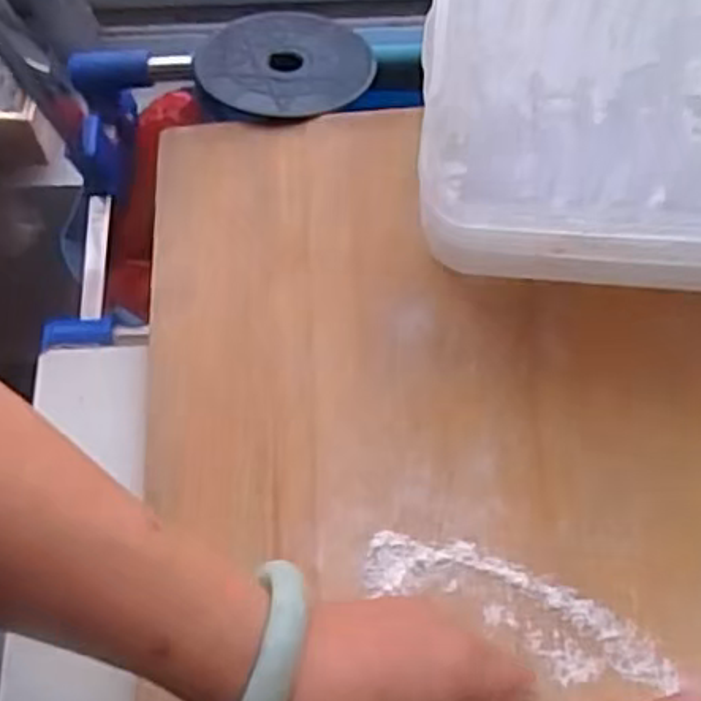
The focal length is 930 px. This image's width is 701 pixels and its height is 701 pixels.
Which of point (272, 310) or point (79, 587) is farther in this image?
point (272, 310)

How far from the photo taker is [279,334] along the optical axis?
1.575ft

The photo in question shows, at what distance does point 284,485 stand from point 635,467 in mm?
171

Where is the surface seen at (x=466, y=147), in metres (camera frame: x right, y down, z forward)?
(0.054, -0.094, 0.419)

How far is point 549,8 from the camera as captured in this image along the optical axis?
17.02 inches

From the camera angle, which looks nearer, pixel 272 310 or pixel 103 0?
pixel 272 310

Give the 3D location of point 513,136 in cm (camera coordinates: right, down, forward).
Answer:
(7.7, -10.1, 42.6)

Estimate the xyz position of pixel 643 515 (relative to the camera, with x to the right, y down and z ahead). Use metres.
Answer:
(0.138, 0.076, 0.441)

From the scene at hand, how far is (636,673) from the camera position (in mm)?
416

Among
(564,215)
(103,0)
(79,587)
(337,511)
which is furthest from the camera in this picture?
(103,0)

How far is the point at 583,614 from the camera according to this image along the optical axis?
42.7 cm

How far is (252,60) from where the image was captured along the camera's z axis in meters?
0.544

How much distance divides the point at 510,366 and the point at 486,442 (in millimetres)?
40

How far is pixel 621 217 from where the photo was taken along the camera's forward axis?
0.400 m

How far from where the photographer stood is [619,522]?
44.0cm

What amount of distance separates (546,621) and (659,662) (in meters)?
0.051

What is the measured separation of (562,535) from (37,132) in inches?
19.28

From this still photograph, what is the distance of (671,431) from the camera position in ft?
1.483

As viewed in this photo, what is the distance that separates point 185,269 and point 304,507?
13.8cm

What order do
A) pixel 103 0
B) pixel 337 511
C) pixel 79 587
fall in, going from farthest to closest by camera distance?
pixel 103 0, pixel 337 511, pixel 79 587

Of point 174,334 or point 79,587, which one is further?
point 174,334

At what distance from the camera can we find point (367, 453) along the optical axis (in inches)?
18.13

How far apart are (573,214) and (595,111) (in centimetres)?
5.8
